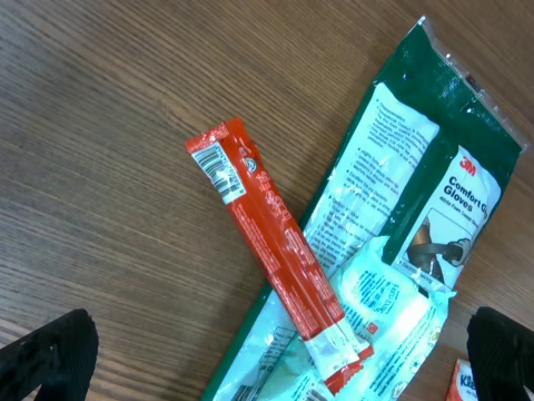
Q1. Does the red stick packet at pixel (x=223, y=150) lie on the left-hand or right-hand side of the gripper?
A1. Left.

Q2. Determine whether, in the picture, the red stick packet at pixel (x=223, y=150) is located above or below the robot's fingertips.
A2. Above.

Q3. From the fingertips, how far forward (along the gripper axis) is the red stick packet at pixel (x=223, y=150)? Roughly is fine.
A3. 4 in.

